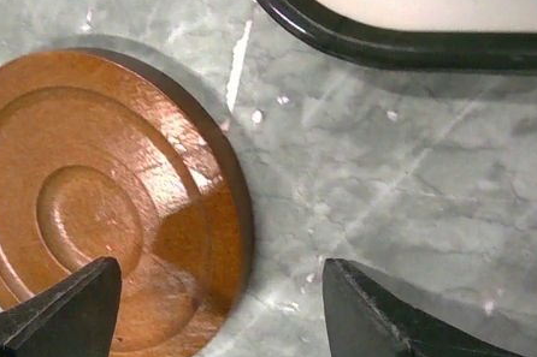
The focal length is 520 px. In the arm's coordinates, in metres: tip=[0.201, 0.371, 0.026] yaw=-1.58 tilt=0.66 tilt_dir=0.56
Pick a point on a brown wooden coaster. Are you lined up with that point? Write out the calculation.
Brown wooden coaster: at (94, 172)
Going straight down, the gripper lands at: (227, 262)
Gap right in the image ~ -0.043 m
Gap up in the image ~ 0.023 m
Image right, in the arm's axes = (cos(yaw), sin(yaw)) = (cos(-1.58), sin(-1.58)) = (-0.009, -1.000)
Image up, in the arm's axes = (-sin(yaw), cos(yaw)) = (1.000, -0.009)
Move = gap right * image right + gap up * image up = -0.043 * (-0.009, -1.000) + 0.023 * (1.000, -0.009) = (0.023, 0.043) m
Goal = tip + move = (0.201, 0.371) + (0.023, 0.043) = (0.224, 0.414) m
Distance to move = sqrt(0.023**2 + 0.043**2) = 0.049 m
Lined up (within 0.02 m)? 0.049 >= 0.02, so no
